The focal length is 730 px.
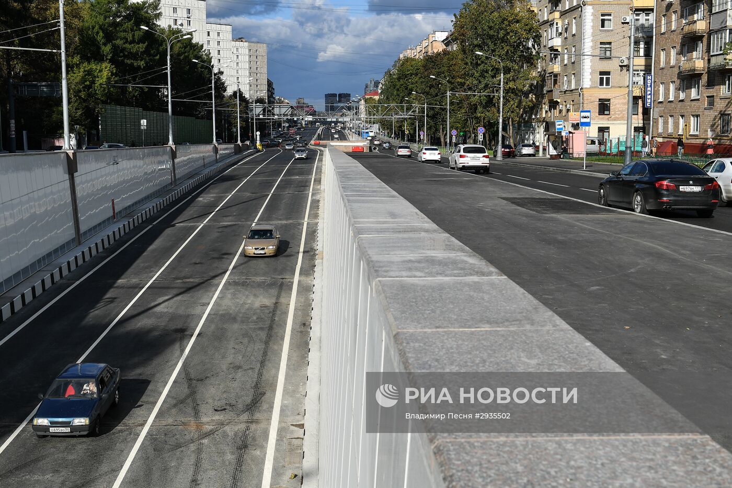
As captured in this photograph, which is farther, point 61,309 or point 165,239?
point 165,239

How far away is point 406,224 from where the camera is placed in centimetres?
665

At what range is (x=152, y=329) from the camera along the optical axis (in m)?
25.0

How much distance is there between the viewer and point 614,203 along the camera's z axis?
20391mm

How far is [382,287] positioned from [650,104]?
65.5m

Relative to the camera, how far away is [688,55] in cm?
6000

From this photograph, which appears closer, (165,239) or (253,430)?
(253,430)

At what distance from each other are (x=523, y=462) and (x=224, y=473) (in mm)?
16222

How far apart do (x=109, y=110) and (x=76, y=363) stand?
156ft

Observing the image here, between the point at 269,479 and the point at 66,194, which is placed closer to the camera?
the point at 269,479

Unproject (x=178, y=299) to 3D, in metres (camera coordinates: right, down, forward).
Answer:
(-7.29, 2.17, 28.20)

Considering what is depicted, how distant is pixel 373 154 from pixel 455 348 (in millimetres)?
74678

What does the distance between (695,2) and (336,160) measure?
45524mm

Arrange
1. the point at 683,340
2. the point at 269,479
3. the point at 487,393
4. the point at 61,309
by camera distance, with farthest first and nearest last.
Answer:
the point at 61,309 > the point at 269,479 > the point at 683,340 > the point at 487,393

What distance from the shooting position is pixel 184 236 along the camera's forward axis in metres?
38.7

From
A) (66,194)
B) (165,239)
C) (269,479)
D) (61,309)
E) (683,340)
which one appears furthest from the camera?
(165,239)

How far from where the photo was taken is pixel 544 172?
46.9 m

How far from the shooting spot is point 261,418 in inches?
756

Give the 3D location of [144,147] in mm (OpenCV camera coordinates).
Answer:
(-13400, -5822, 43906)

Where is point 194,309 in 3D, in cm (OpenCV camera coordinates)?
(-644, 245, 2720)

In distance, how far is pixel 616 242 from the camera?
41.8 feet

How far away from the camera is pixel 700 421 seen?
4730mm

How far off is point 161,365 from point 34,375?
3.55 m
